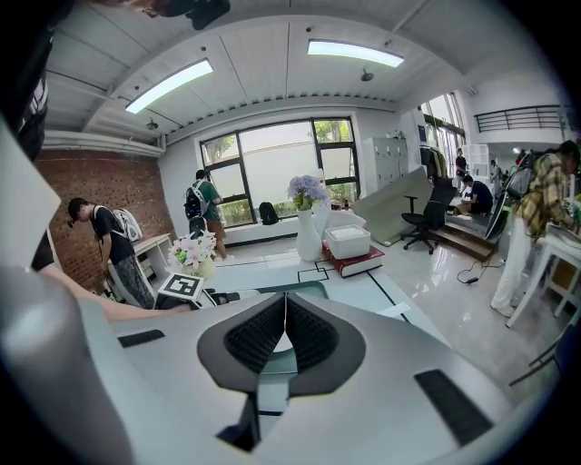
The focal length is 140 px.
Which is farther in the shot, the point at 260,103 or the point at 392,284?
the point at 260,103

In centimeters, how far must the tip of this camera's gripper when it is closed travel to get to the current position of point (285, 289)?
31.4

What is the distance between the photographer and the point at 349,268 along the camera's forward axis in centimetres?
38.6

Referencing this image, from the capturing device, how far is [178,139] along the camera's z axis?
2.23 m

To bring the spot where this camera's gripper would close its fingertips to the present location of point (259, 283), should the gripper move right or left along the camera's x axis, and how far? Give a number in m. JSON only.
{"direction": "left", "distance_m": 0.096}

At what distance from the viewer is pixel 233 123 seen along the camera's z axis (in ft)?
7.65

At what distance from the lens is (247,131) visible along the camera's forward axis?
2617 mm

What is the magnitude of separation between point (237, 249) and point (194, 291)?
9.332ft

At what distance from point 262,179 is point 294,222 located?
1.20m

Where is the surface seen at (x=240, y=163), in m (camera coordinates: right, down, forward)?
(-1.097, -1.424, 2.807)

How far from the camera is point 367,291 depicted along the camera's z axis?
1.068 feet

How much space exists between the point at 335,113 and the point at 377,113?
1.03 metres

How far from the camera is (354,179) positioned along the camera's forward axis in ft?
9.87

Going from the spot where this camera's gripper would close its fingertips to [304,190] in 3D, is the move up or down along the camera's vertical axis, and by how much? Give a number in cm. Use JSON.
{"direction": "up", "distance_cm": 17.4}

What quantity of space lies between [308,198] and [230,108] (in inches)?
121.87

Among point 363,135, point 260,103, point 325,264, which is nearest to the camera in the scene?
point 325,264

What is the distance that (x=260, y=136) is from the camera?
8.836 ft

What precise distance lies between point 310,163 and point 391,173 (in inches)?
67.97

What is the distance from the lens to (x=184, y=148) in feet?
7.90

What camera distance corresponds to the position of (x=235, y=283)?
0.46m

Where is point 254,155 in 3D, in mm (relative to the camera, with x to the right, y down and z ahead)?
(-768, -1602, 2801)

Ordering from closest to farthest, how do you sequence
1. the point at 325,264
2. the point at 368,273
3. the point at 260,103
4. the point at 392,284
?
the point at 392,284 < the point at 368,273 < the point at 325,264 < the point at 260,103

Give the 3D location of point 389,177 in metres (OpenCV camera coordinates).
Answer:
(2.029, -1.005, 2.298)

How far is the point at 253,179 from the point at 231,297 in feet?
10.02

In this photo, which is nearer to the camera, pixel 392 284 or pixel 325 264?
pixel 392 284

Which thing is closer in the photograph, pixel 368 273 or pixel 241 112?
pixel 368 273

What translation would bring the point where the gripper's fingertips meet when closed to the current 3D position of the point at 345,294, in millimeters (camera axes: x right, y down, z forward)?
(161, 131, 229)
